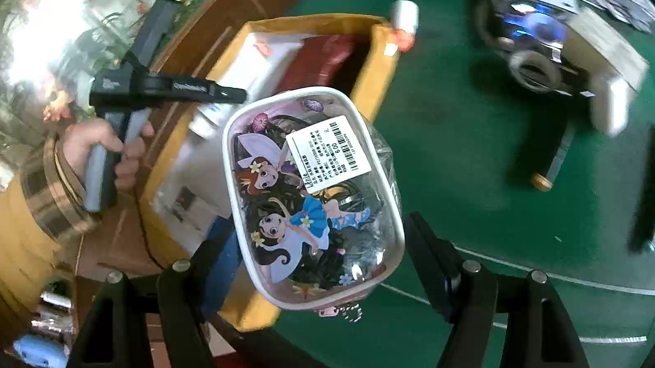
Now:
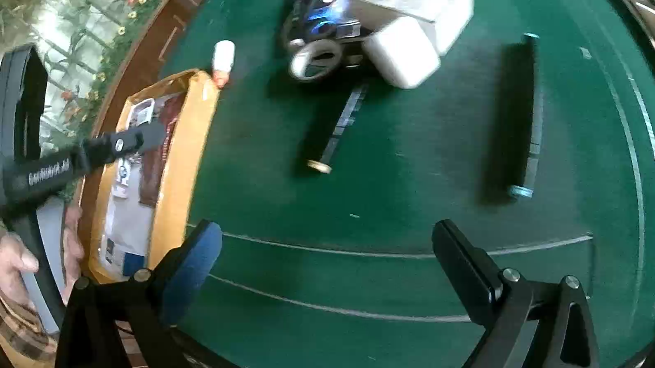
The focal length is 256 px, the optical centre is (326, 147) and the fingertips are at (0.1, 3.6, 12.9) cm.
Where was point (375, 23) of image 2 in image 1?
[589, 64]
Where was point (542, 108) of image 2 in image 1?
out of view
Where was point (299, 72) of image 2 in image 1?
[518, 75]
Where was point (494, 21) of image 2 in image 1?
[645, 99]
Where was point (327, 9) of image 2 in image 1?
[522, 19]
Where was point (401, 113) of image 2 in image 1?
[596, 154]
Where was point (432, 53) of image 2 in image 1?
[625, 113]
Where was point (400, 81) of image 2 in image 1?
[608, 128]
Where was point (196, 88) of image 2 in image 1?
[380, 40]
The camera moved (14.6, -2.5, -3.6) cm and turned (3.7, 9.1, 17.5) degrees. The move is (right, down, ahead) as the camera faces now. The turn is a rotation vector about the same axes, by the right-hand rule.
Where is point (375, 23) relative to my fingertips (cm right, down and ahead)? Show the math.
Same point in image 1: (589, 64)
Lens distortion: too large to triangulate
Estimated depth ≈ 22.4 cm
Right of the camera ≈ 4.8 cm
Down from the camera ≈ -12.1 cm
Offset = (right, down, depth) − fingertips = (4.8, -12.1, 22.4) − (0.1, 3.6, 12.9) = (4.7, -15.7, 9.5) cm
Between the fingers? no
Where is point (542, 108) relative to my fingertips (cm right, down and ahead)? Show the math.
Same point in image 1: out of view, so can't triangulate
Estimated depth ≈ 14.6 cm
Right of the camera ≈ 17.1 cm
Down from the camera ≈ -3.1 cm
Offset = (right, down, depth) − fingertips = (17.1, -3.1, 14.6) − (0.1, 3.6, 12.9) = (17.0, -6.7, 1.7) cm
Between the fingers? no
